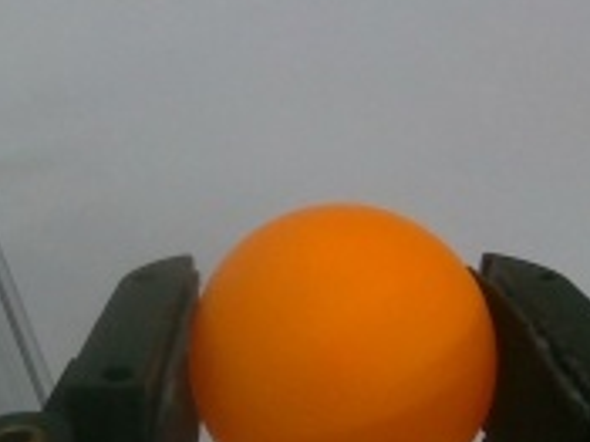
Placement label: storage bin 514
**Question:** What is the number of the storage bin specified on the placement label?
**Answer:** 514

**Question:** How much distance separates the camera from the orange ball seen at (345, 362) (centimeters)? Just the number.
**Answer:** 7.2

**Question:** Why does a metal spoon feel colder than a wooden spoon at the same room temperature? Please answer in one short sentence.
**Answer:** Metal conducts heat away from the hand more rapidly than wood does.

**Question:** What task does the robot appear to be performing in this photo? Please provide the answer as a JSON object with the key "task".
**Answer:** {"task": "grasping or holding a round object between the gripper's jaws"}

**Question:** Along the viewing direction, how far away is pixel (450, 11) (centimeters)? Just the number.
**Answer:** 34.1

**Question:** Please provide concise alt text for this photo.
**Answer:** Orange ball between two dark gripper jaws

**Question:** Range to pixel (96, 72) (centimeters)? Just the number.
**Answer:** 26.2

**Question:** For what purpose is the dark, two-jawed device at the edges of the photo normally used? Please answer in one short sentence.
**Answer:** It is normally used to grasp and hold objects.

